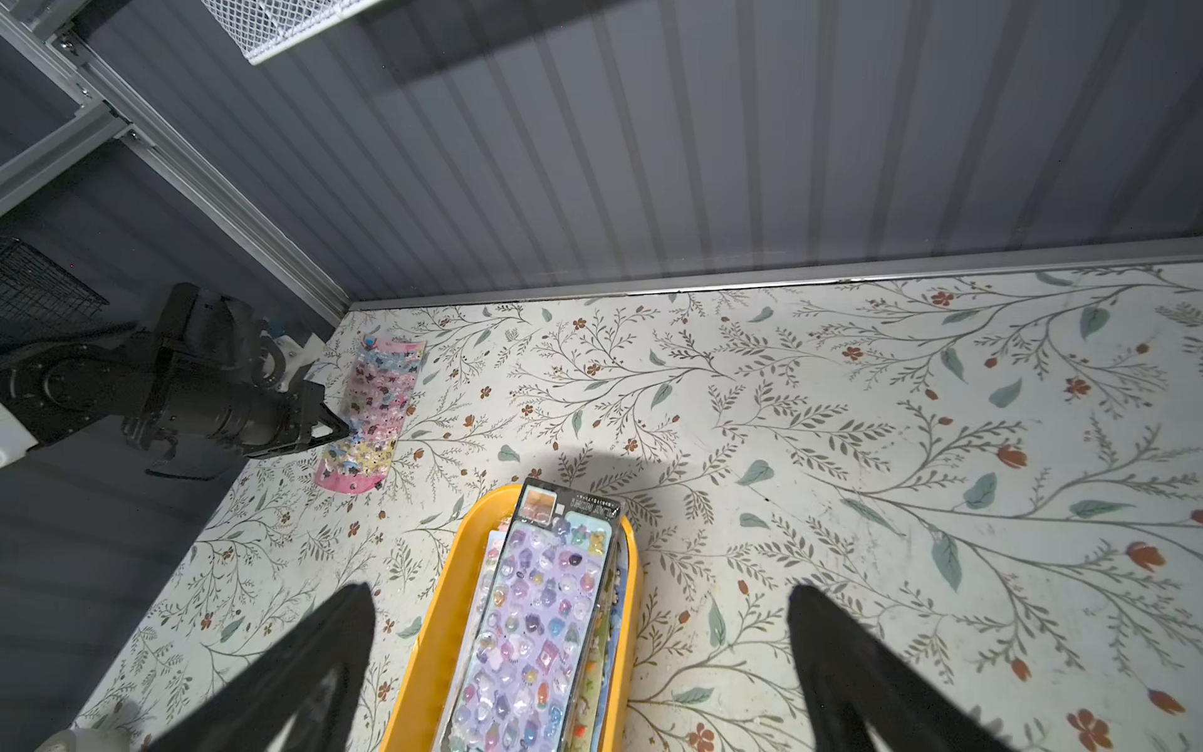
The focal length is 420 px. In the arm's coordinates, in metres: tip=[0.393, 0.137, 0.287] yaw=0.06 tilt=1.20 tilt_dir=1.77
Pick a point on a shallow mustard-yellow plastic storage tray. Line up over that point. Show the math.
Shallow mustard-yellow plastic storage tray: at (436, 682)
Where the gripper would land: (721, 709)
Error right in the image ≈ -0.210 m
Error up in the image ≈ 0.017 m
Image right, in the arm's axes = (cos(yaw), sin(yaw)) = (cos(0.06), sin(0.06)) = (0.998, 0.060)
Image up, in the arm's axes = (-sin(yaw), cos(yaw)) = (-0.060, 0.998)
Move = error right × image right + error up × image up = -0.210 × (0.998, 0.060) + 0.017 × (-0.060, 0.998) = (-0.211, 0.004) m
New position = tip + move = (0.393, 0.137) + (-0.211, 0.004) = (0.182, 0.141) m
Distance to move = √((-0.211)² + 0.004²) = 0.211 m
Already lined up (within 0.02 m)? 0.211 ≥ 0.02, so no
